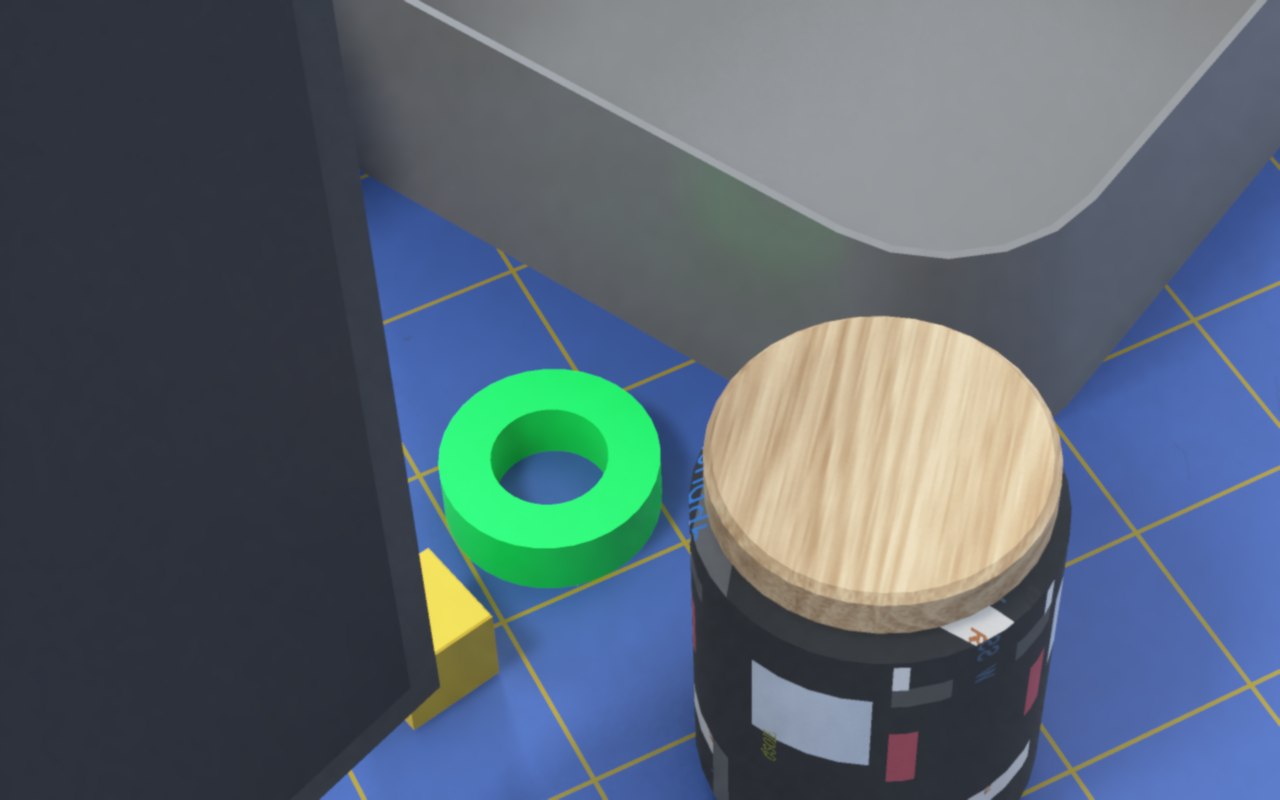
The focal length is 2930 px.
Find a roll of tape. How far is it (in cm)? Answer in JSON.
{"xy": [555, 530], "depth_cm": 77.3}
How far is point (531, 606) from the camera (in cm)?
78.2
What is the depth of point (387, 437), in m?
0.60
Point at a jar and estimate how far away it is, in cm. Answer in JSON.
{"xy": [875, 568], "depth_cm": 63.6}
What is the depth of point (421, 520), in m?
0.80
